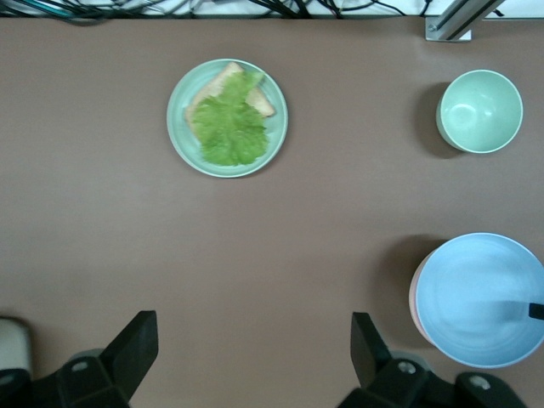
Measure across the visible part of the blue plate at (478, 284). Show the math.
Actual span ≈ 21.7 cm
Opposite edges: (479, 233), (479, 367)
Span in pixels = 367 − 233 = 134 px
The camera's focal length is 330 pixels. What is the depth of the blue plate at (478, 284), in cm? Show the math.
Depth = focal length × actual span ÷ span in pixels = 330 × 21.7 ÷ 134 = 53.4 cm
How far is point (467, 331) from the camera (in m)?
0.569
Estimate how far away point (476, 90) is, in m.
0.555
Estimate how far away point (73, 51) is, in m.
0.566
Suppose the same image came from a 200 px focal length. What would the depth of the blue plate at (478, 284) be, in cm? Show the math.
Depth = focal length × actual span ÷ span in pixels = 200 × 21.7 ÷ 134 = 32.4 cm
